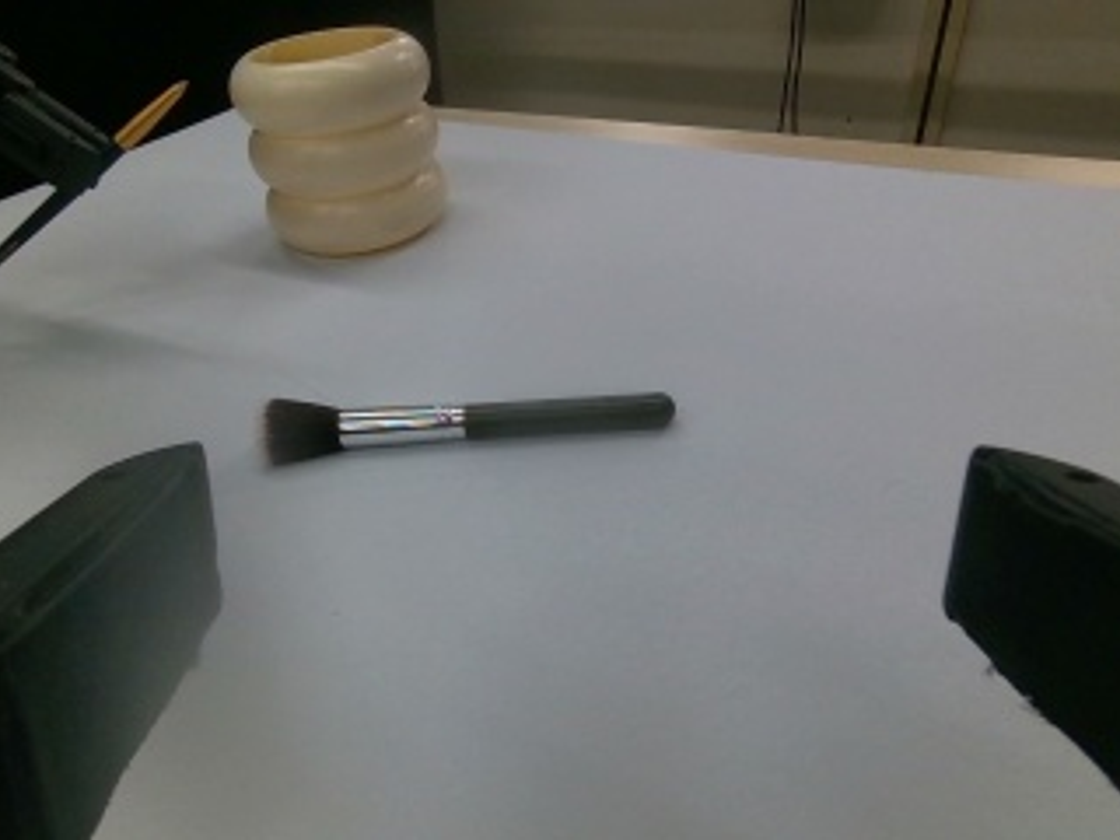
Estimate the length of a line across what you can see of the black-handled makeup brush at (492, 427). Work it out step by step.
True size ≈ 14.4 cm
Edge pixels: (264, 432), (666, 424)
Size in pixels = √((666 - 264)² + (432 - 424)²) = 402 px
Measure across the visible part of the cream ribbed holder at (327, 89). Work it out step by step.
True size ≈ 9.7 cm
Edge pixels: (250, 157), (437, 126)
Size in pixels = √((437 - 250)² + (157 - 126)²) = 190 px
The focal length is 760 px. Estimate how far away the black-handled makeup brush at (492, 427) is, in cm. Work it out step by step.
Distance from the camera = focal length × true size / size in pixels = 760 × 14.4 / 402 = 27.2 cm
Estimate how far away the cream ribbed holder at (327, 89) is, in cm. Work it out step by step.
Distance from the camera = focal length × true size / size in pixels = 760 × 9.7 / 190 = 38.8 cm
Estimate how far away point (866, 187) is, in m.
0.412
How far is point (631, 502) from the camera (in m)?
0.240
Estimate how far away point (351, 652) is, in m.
0.207
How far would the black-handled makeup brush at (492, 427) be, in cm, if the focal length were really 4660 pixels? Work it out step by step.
Distance from the camera = focal length × true size / size in pixels = 4660 × 14.4 / 402 = 166.9 cm
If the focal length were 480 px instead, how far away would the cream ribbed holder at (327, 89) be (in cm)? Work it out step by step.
Distance from the camera = focal length × true size / size in pixels = 480 × 9.7 / 190 = 24.5 cm
